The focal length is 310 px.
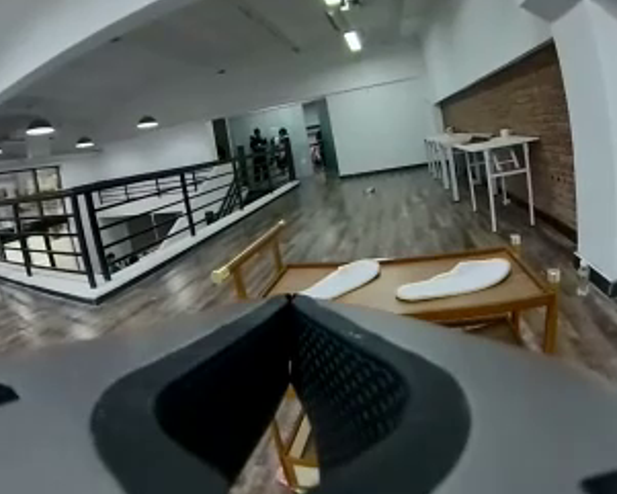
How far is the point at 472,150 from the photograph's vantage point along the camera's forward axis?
98.42 inches

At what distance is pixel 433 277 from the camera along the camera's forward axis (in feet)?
2.481

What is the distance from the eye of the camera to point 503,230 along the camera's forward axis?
8.241 feet

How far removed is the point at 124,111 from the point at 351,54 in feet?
13.700

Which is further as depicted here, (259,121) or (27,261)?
(259,121)

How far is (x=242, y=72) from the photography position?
4.824 meters

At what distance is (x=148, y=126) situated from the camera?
171.02 inches

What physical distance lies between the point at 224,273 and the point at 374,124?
17.597 feet

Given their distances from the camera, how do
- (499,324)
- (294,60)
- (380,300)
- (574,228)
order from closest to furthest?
(380,300) → (499,324) → (574,228) → (294,60)

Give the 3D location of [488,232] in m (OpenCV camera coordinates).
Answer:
(1.569, -0.056, 2.572)

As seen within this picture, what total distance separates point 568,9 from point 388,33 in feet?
14.388

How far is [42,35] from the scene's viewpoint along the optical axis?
172.9 cm

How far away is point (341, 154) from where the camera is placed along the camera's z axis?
5.625 meters

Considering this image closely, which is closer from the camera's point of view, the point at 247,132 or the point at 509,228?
the point at 509,228

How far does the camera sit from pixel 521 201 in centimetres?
286.9

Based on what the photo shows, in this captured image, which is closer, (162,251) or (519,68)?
(519,68)

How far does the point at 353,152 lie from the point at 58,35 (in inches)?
192.02

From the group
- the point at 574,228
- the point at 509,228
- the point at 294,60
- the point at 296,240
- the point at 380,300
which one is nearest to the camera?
the point at 380,300

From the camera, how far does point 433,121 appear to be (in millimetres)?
5121

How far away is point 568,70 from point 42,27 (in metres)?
3.963

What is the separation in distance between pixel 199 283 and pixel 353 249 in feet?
4.569

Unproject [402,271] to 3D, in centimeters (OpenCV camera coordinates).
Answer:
(24.4, 6.9, 82.3)

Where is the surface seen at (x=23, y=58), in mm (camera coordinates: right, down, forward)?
(-2702, -1544, 1869)
